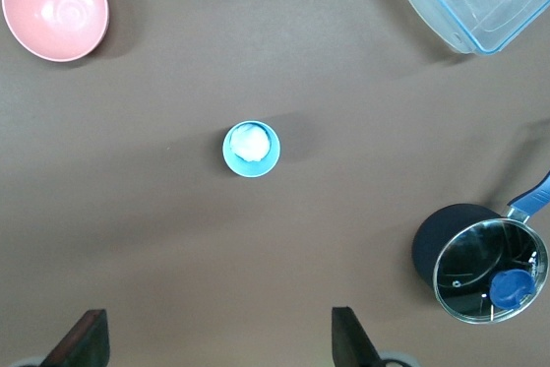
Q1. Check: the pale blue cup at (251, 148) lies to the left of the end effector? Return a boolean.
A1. false

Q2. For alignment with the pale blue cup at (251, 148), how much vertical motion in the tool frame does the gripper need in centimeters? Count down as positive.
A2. -5.2

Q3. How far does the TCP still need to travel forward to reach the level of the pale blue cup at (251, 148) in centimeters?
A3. 41.3

